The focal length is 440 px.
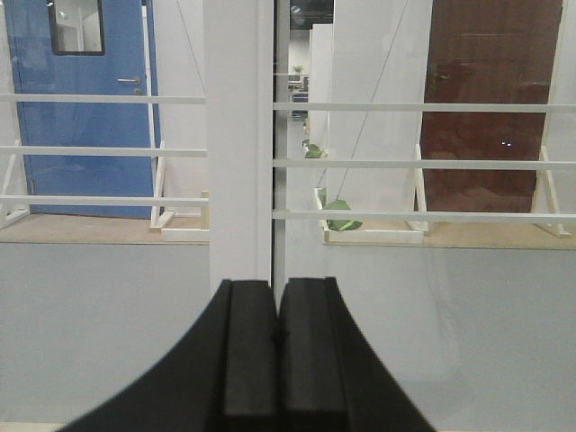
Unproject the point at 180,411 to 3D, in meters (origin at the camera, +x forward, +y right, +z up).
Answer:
(0.067, -0.014, -0.032)

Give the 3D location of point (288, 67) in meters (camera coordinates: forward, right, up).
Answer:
(0.544, 0.015, 0.159)

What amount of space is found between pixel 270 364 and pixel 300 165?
498 mm

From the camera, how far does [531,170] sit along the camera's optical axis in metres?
0.529

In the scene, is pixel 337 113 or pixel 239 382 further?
pixel 337 113

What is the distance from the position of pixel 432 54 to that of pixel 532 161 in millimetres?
174

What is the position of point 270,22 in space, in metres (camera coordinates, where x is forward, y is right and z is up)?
(0.521, -0.007, 0.205)

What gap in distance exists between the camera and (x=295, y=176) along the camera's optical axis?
0.582m

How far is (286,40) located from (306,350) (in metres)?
0.504

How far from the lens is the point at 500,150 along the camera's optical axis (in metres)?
0.523

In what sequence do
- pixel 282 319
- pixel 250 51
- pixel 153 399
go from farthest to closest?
pixel 250 51
pixel 282 319
pixel 153 399

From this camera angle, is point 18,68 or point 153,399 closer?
point 153,399

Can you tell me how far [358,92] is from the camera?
1.750ft

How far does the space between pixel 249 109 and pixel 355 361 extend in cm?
43.4

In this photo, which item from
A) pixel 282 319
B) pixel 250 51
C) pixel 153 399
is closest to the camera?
pixel 153 399

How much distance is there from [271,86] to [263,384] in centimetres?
48.7

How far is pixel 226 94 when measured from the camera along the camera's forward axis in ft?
1.631

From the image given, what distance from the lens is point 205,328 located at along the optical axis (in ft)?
0.297

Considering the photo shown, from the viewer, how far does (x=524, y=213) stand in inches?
21.35

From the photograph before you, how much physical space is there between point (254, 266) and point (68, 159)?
268mm

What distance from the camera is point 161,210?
0.595 m

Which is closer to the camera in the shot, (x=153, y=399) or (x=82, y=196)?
(x=153, y=399)

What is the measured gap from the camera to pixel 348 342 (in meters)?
0.087
